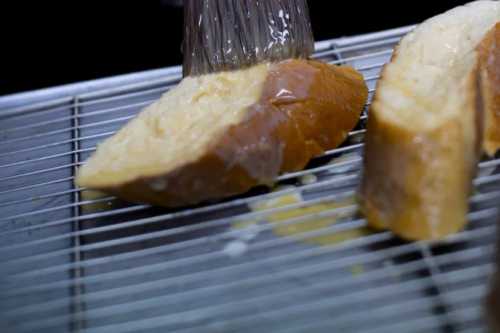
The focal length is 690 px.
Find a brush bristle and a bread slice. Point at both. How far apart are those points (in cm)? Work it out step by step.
Brush bristle: at (245, 18), depth ≈ 26.3 cm
Bread slice: at (228, 133), depth ≈ 23.7 cm
Offset across the image ≈ 4.4 cm
Depth offset = 26.3 − 23.7 = 2.6 cm
Straight-line distance = √(offset across the image² + depth offset²) = √(4.4² + 2.6²) = 5.1 cm
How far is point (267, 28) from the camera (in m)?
0.264
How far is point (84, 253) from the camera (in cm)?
23.5
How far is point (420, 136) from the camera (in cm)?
21.5
